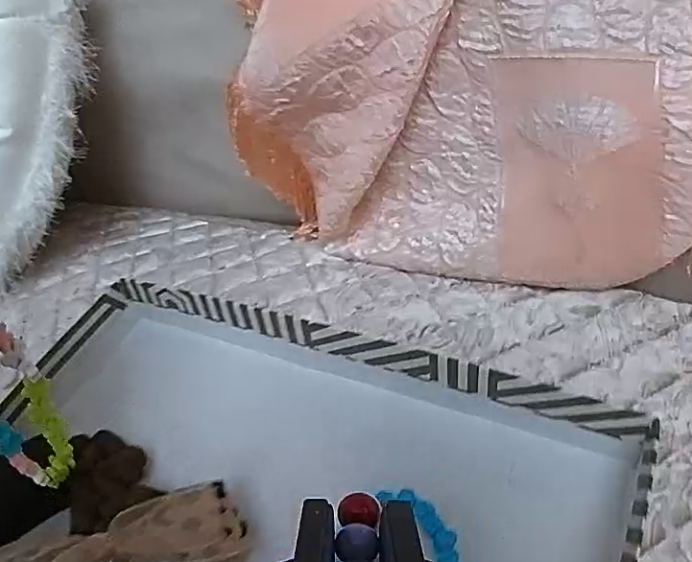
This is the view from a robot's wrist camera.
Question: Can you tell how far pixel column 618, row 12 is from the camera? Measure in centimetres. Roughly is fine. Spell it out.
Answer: Twenty-six centimetres

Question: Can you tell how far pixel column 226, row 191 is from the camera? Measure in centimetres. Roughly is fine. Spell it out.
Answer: Fifty-one centimetres

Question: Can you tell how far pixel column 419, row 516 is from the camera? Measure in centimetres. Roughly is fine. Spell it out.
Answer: Twenty-four centimetres

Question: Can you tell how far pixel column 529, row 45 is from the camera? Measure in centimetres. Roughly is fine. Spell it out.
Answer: Thirty centimetres

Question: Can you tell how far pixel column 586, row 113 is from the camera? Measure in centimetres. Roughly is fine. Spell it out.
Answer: Twenty-nine centimetres

